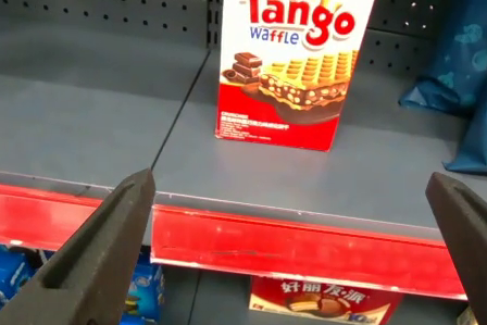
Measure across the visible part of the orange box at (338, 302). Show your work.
Physical size: about 27.0 cm
Opposite edges: (251, 290), (394, 311)
Size in the image = sqrt((394 - 251)^2 + (311 - 290)^2) = 145 px
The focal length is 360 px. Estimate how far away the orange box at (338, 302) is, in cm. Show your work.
Depth = focal length * physical size / size in the image = 360 * 27.0 / 145 = 67.0 cm
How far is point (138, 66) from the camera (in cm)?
40.1
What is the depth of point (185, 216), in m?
0.248
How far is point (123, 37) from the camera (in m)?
0.458
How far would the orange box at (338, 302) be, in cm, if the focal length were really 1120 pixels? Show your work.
Depth = focal length * physical size / size in the image = 1120 * 27.0 / 145 = 208.6 cm
